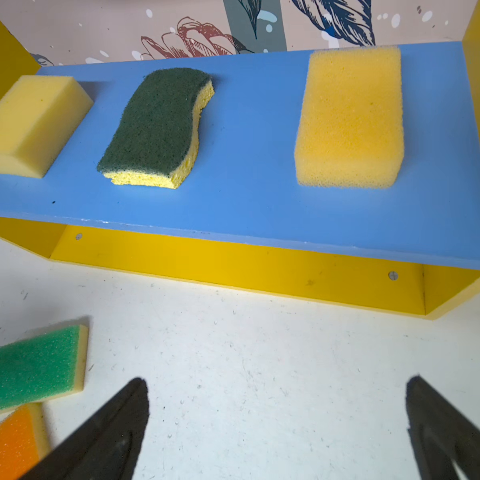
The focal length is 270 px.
Between the yellow sponge near (349, 149) and the orange-topped sponge near (13, 447), the one farther from the gripper's fingertips is the orange-topped sponge.
Decreasing the gripper's distance from the green-topped sponge near (151, 151) requires a lateral move to the left.
Considering only the image's vertical axis, the way the green-topped sponge near (151, 151) lies from the orange-topped sponge near (13, 447) is up.
